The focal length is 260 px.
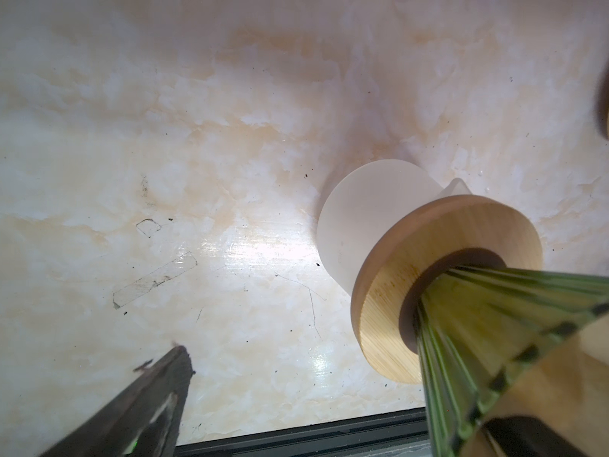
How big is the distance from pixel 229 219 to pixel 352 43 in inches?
5.46

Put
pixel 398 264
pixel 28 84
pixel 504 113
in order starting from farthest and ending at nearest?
pixel 504 113 > pixel 28 84 > pixel 398 264

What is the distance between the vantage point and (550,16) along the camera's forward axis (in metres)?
0.176

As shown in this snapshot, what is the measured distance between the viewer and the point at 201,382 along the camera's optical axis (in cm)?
24.4

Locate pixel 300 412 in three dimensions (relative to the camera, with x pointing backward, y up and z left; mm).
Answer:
(-289, -189, 4)

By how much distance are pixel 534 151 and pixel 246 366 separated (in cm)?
31.9

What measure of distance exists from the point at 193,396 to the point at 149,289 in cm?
11.6

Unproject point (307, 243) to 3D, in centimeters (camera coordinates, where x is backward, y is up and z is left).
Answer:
(-20.9, -1.1, -0.3)

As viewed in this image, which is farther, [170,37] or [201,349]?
[201,349]

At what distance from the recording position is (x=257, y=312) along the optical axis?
0.226 m

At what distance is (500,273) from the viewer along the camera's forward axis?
0.308 feet

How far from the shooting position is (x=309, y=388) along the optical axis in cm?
27.8

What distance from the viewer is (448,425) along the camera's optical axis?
0.071 metres

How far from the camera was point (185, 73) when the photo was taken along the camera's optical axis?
0.488 feet

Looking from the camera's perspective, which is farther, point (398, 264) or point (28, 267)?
point (28, 267)

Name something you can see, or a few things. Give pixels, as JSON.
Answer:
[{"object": "frosted white cup", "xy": [356, 221]}, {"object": "green ribbed glass cone dripper", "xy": [495, 316]}]

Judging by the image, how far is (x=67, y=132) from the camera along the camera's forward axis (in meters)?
0.150

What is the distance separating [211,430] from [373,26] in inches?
14.49
